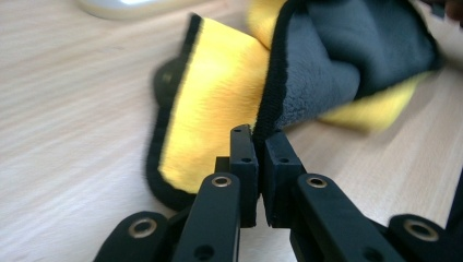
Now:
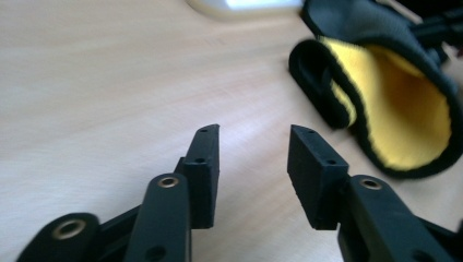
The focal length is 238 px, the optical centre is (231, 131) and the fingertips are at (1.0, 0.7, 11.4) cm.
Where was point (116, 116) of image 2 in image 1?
out of view
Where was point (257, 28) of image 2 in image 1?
[167, 21]
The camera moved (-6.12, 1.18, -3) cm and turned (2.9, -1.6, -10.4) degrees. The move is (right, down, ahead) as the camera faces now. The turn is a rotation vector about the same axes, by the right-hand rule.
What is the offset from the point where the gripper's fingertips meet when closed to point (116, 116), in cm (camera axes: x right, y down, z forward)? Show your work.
Same point in image 1: out of view, so can't triangulate
Depth by eye ≈ 14.4 cm
Right of the camera = (x − centre x) × depth ÷ focal length = (116 − 231) × 14.4 ÷ 238 = -7.0 cm
Down from the camera = (y − centre y) × depth ÷ focal length = (116 − 131) × 14.4 ÷ 238 = -0.9 cm
From the fingertips = (right, down, depth) − fingertips = (-7.0, -0.9, 14.4) − (1.0, 0.7, 11.4) = (-8.0, -1.6, 3.0) cm
If I closed now, would that point be between the fingertips? no
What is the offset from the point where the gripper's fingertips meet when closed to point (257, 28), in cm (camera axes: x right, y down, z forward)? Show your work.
Same point in image 1: (167, 21)
Lens distortion: small
With the camera's turn undone = (167, 21) rotated by (-2.9, 1.6, 10.4) degrees = (195, 27)
Parallax in x = 195 − 257 = -62 px
Pixels from centre = 195 − 231 = -36 px
Depth = (focal length × move right − pixels from centre × move ahead) ÷ parallax = (238 × (-6.12) − (-36) × (-3)) ÷ (-62) = (-1456.56 − 108) ÷ (-62) = -1564.56 ÷ (-62) = 25.2 cm
Right of the camera = (x − centre x) × depth ÷ focal length = (257 − 231) × 25.2 ÷ 238 = 2.8 cm
Down from the camera = (y − centre y) × depth ÷ focal length = (28 − 131) × 25.2 ÷ 238 = -10.9 cm
From the fingertips = (right, down, depth) − fingertips = (2.8, -10.9, 25.2) − (1.0, 0.7, 11.4) = (1.8, -11.6, 13.8) cm
If I closed now, would that point be between the fingertips? no
